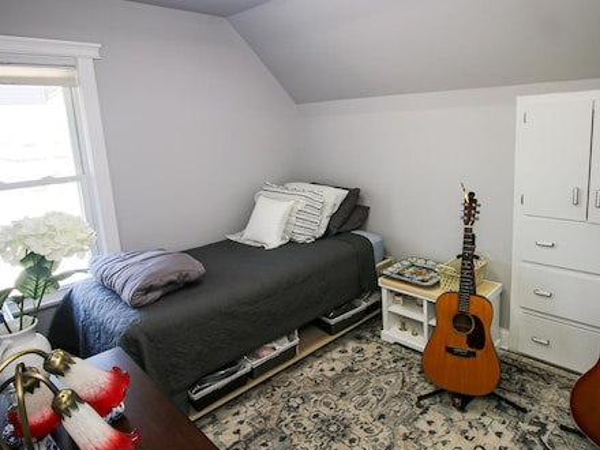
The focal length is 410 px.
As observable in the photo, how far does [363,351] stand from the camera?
2.76 meters

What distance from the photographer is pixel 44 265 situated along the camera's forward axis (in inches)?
48.3

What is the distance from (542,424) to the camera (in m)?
1.96

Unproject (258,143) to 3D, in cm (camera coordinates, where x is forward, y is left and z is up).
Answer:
(355, 35, 70)

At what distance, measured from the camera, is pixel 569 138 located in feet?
6.75

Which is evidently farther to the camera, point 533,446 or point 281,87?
point 281,87

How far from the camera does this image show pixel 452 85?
8.48 feet

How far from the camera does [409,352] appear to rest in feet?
8.81

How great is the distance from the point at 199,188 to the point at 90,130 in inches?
32.9

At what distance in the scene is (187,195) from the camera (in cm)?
318

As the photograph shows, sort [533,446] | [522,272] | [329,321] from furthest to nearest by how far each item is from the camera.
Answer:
1. [329,321]
2. [522,272]
3. [533,446]

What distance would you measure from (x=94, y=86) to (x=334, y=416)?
241 cm

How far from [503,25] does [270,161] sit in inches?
85.3

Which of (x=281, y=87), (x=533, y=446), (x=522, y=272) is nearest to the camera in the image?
(x=533, y=446)

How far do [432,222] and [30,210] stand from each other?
263cm

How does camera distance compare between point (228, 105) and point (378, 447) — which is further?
point (228, 105)

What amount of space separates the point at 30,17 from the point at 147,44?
0.65 metres

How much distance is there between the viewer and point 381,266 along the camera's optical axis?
3141 millimetres

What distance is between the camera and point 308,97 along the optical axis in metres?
3.57

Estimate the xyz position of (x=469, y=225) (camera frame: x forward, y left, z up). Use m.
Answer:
(2.17, -0.93, 0.00)

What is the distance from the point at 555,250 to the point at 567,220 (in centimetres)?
19

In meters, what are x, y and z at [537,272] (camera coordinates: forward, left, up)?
(2.32, -1.41, -0.28)

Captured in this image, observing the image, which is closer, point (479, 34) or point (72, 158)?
point (479, 34)
